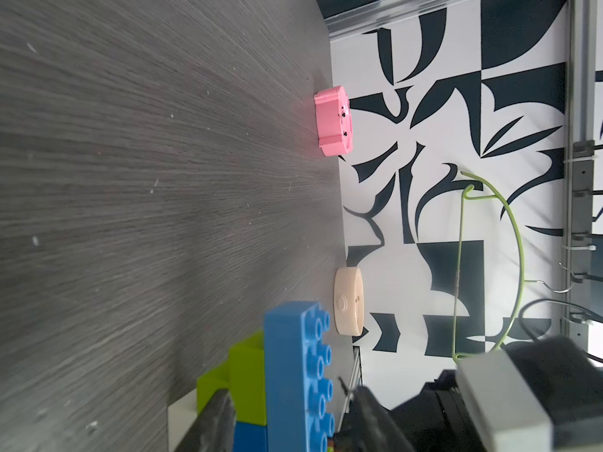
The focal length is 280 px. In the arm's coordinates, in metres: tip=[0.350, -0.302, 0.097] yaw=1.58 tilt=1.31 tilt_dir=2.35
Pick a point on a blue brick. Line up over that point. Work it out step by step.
Blue brick: at (297, 322)
Spot straight below the gripper: (118, 388)
Gap right in the picture ≈ 0.015 m
Gap up in the picture ≈ 0.025 m
Picture right, in the arm's axes = (cos(yaw), sin(yaw)) = (cos(1.58), sin(1.58)) = (-0.009, 1.000)
Picture up, in the arm's axes = (-sin(yaw), cos(yaw)) = (-1.000, -0.009)
Move = gap right × picture right + gap up × picture up = 0.015 × (-0.009, 1.000) + 0.025 × (-1.000, -0.009) = (-0.025, 0.015) m
Target = tip + move = (0.350, -0.302) + (-0.025, 0.015) = (0.325, -0.287) m
Length of the move = √((-0.025)² + 0.015²) = 0.029 m
Lined up before moving (within 0.02 m)? 0.029 ≥ 0.02, so no
